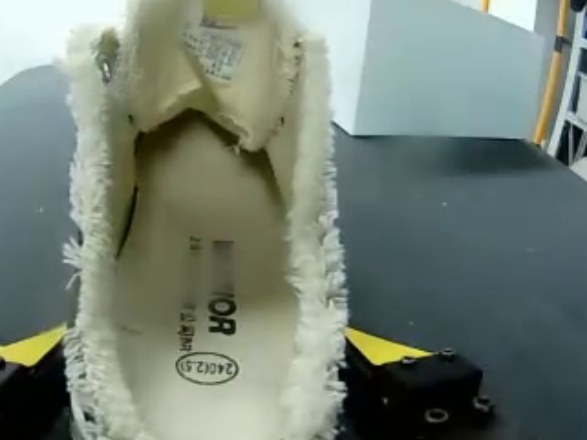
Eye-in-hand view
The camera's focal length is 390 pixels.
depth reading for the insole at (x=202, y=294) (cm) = 12.4
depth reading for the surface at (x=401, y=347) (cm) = 9.8
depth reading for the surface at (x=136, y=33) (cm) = 11.6
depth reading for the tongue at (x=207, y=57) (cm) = 13.1
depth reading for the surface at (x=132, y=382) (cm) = 9.0
